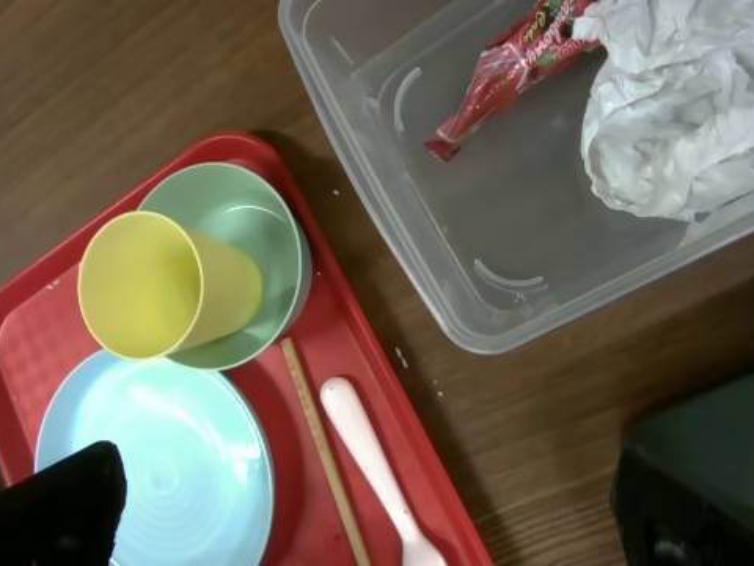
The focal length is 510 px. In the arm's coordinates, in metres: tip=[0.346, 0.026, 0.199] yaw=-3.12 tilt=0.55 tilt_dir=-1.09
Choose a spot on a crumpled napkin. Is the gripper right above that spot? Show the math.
Crumpled napkin: at (701, 95)
Going straight down, the gripper lands at: (464, 363)
Offset right in the image ~ 0.119 m
Offset up in the image ~ 0.137 m
Image right, in the arm's axes = (cos(yaw), sin(yaw)) = (cos(-3.12), sin(-3.12)) = (-1.000, -0.022)
Image up, in the arm's axes = (-sin(yaw), cos(yaw)) = (0.022, -1.000)
Move = offset right * image right + offset up * image up = 0.119 * (-1.000, -0.022) + 0.137 * (0.022, -1.000) = (-0.116, -0.140) m
Target = tip + move = (0.346, 0.026) + (-0.116, -0.140) = (0.230, -0.114) m
Distance to move = sqrt((-0.116)**2 + (-0.140)**2) = 0.182 m
Lined up (within 0.02 m)? 0.182 >= 0.02, so no
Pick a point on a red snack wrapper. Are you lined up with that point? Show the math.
Red snack wrapper: at (514, 63)
Going straight down, the gripper lands at: (464, 363)
Offset right in the image ~ 0.031 m
Offset up in the image ~ 0.165 m
Image right, in the arm's axes = (cos(yaw), sin(yaw)) = (cos(-3.12), sin(-3.12)) = (-1.000, -0.022)
Image up, in the arm's axes = (-sin(yaw), cos(yaw)) = (0.022, -1.000)
Move = offset right * image right + offset up * image up = 0.031 * (-1.000, -0.022) + 0.165 * (0.022, -1.000) = (-0.027, -0.166) m
Target = tip + move = (0.346, 0.026) + (-0.027, -0.166) = (0.319, -0.140) m
Distance to move = sqrt((-0.027)**2 + (-0.166)**2) = 0.168 m
Lined up (within 0.02 m)? 0.168 >= 0.02, so no
